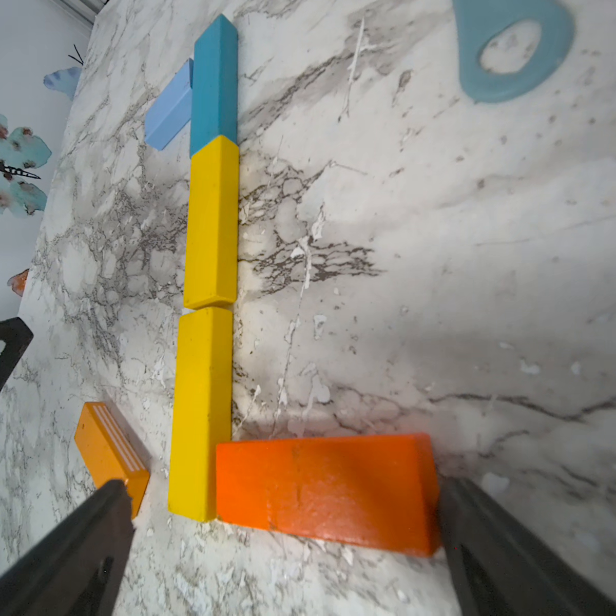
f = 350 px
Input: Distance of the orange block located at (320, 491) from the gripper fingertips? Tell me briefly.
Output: Close to 24mm.
